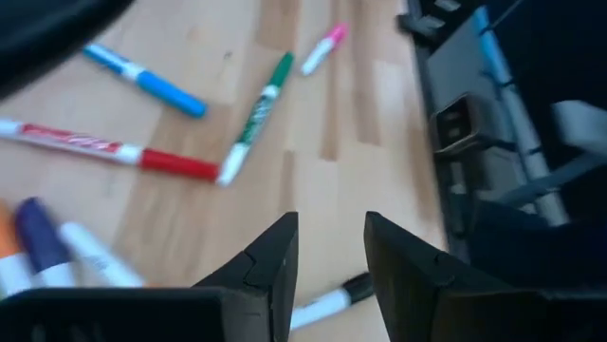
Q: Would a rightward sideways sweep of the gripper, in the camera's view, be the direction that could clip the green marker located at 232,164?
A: no
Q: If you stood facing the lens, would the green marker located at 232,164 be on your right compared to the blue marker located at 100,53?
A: no
